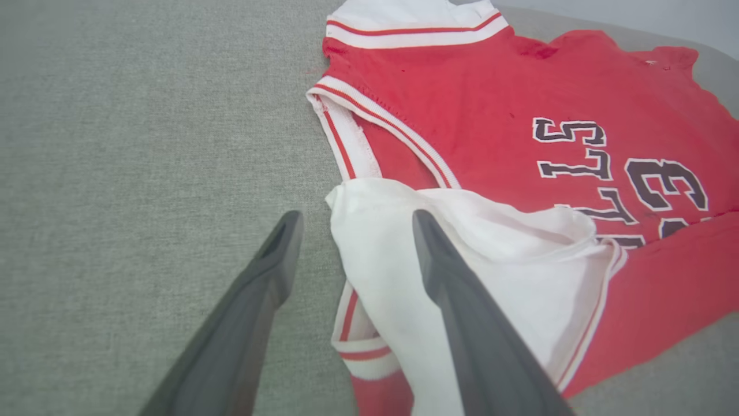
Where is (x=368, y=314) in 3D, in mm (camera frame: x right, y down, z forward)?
(-1, 55, 133)

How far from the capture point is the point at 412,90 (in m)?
0.205

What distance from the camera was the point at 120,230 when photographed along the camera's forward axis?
0.137 metres

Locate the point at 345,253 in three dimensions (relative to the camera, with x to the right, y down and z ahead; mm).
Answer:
(-12, 29, 144)

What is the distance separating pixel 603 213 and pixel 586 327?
0.084 metres

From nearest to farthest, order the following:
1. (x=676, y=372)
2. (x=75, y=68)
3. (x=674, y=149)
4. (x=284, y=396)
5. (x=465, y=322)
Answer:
(x=465, y=322)
(x=284, y=396)
(x=676, y=372)
(x=75, y=68)
(x=674, y=149)

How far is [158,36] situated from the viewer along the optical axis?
0.203 m

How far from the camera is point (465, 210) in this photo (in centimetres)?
15.7

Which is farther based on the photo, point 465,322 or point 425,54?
point 425,54

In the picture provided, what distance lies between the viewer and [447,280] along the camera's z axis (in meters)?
0.076

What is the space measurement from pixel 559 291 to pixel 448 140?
10.9cm

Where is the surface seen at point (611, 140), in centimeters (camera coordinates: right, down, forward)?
(19.3, -4.5, 22.1)

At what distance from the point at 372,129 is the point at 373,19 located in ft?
0.338

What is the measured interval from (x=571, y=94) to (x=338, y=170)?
0.709 feet

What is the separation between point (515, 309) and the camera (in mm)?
142

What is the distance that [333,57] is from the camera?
0.199 meters

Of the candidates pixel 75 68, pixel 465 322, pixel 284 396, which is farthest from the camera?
pixel 75 68

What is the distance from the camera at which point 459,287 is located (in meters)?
0.073

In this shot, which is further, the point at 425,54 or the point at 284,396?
the point at 425,54

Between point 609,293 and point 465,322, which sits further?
point 609,293

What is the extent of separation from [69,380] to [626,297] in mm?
279

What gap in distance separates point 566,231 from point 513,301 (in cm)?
5.5

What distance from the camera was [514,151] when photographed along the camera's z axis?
0.643 ft
